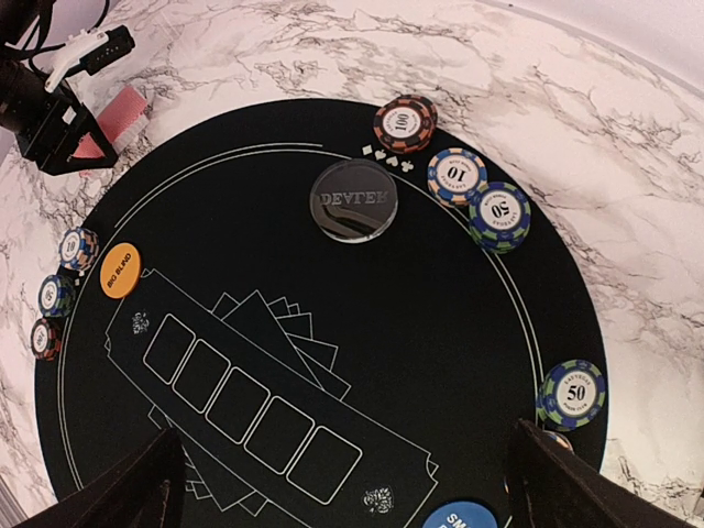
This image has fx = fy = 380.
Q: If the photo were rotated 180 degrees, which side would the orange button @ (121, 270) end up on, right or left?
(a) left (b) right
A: (b)
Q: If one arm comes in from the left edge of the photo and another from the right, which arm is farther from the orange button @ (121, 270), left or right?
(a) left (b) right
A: (b)
